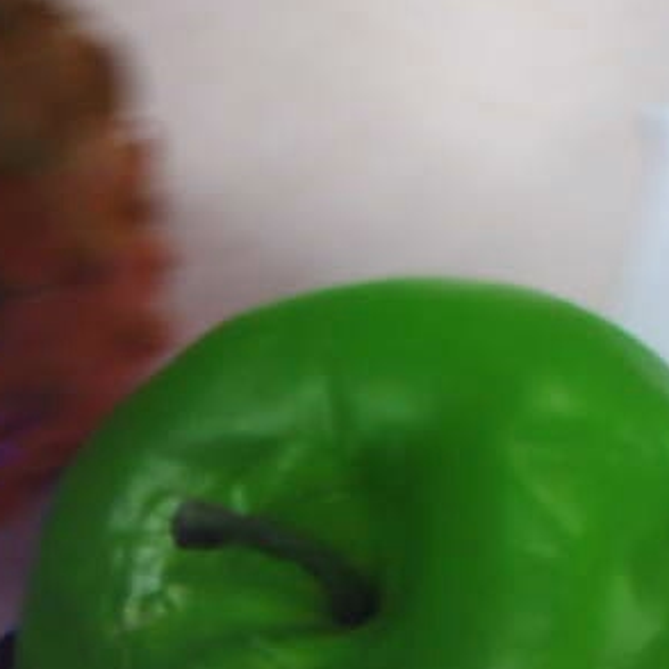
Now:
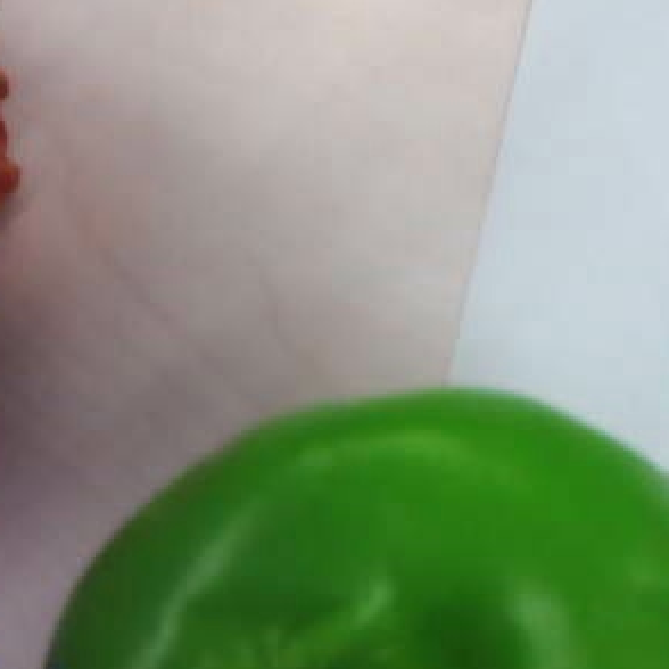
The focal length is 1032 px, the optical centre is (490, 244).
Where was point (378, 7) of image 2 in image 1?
[508, 183]
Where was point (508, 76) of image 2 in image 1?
[619, 268]
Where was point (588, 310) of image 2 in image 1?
hidden
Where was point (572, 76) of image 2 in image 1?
out of view
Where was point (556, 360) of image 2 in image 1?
hidden
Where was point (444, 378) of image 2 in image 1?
hidden
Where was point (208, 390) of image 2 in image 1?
hidden
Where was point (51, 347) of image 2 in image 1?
hidden
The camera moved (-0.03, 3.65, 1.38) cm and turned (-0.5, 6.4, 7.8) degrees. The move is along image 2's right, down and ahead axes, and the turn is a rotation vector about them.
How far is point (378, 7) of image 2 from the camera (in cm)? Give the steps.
In image 1: (508, 183)
Lens distortion: small
Without the rotation = (508, 183) rotated by (0.5, -6.4, -7.8) degrees = (384, 180)
Parallax in y = 180 − 7 = 173 px
Pixels from centre = 180 − 244 = -64 px
Depth = (focal length × move down − pixels from centre × move ahead) ÷ parallax = (1032 × 3.65 − (-64) × 1.38) ÷ 173 = (3766.8 − (-88.32)) ÷ 173 = 3855.12 ÷ 173 = 22.3 cm
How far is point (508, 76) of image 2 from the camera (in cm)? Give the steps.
In image 1: (619, 268)
Lens distortion: small
Without the rotation = (619, 268) rotated by (0.5, -6.4, -7.8) degrees = (505, 249)
Parallax in y = 249 − 76 = 173 px
Pixels from centre = 249 − 244 = 5 px
Depth = (focal length × move down − pixels from centre × move ahead) ÷ parallax = (1032 × 3.65 − 5 × 1.38) ÷ 173 = (3766.8 − 6.9) ÷ 173 = 3759.9 ÷ 173 = 21.7 cm
